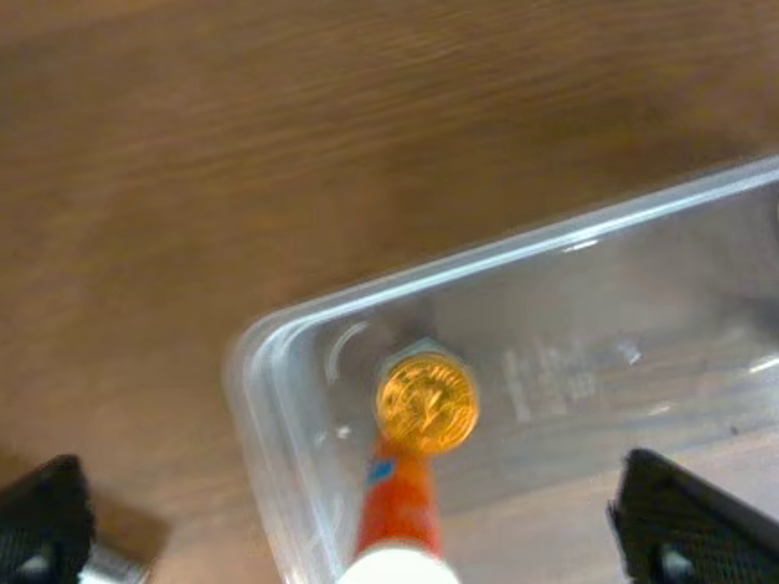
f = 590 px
Prompt: The container at pixel (635, 322) — left of the gripper or not? True or false?
Response: False.

Prompt: What's the along-axis gap between the gripper tips and the container at pixel (635, 322) in cm? Leave out the unit.
Response: 17.4

Prompt: Still short of the white cap at pixel (396, 572) after the jaws advance 1.7 cm straight ahead? True or false?
Response: True.

Prompt: In the image from the wrist camera, what shift lines the gripper up on the white cap at pixel (396, 572) in cm? Leave out the unit. Count left and down as positive.
Response: (-1.0, 5.9)

